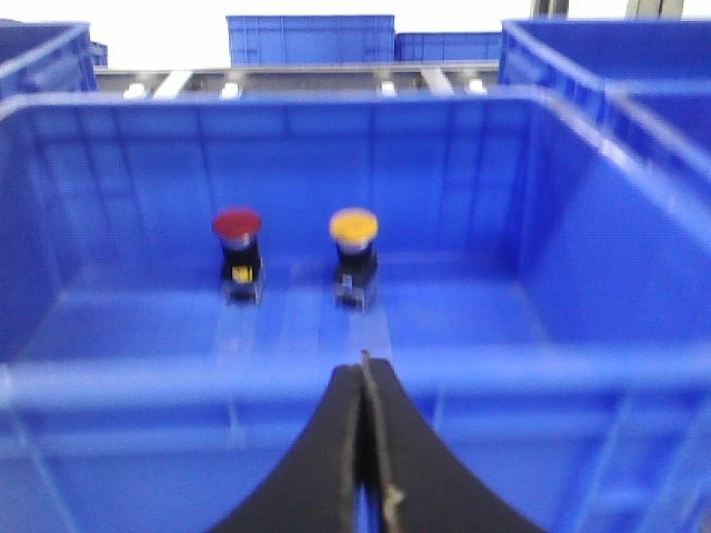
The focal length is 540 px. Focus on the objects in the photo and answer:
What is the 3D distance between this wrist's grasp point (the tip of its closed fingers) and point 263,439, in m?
0.07

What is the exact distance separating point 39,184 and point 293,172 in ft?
0.64

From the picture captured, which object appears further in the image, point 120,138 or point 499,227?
point 499,227

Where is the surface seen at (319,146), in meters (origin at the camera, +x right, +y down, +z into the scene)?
(-0.033, -0.087, 0.433)

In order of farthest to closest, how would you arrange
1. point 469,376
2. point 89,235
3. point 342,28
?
1. point 342,28
2. point 89,235
3. point 469,376

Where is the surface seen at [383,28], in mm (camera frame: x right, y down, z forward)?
(49, -472, 1139)

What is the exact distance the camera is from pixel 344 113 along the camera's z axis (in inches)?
16.53

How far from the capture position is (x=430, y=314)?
0.43 metres

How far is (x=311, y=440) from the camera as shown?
3.28 inches

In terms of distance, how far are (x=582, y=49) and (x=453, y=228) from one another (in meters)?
0.35

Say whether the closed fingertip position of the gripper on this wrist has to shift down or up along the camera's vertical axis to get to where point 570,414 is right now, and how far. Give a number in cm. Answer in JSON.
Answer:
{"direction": "down", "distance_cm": 2.0}

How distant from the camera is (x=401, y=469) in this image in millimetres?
75

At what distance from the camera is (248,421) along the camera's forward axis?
0.17 meters

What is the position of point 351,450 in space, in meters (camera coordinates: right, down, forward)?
(-0.001, 0.029, 0.081)

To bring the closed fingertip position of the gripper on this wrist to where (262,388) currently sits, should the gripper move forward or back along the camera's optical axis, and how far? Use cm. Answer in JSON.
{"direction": "forward", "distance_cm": 4.4}

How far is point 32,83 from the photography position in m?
0.52

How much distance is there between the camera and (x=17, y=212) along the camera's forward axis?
1.314ft

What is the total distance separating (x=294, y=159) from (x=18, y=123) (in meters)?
0.20

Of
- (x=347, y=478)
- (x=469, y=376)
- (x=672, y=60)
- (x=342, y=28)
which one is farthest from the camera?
(x=342, y=28)

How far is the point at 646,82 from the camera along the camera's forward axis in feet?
2.24

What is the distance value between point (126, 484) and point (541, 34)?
646 mm

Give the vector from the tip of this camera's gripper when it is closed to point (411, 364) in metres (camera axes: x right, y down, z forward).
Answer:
(0.015, 0.002, 0.050)

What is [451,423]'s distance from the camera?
0.583ft

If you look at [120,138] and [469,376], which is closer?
[469,376]

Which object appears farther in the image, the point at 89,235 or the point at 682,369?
the point at 89,235

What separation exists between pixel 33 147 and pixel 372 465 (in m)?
0.43

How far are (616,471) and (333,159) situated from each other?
309 millimetres
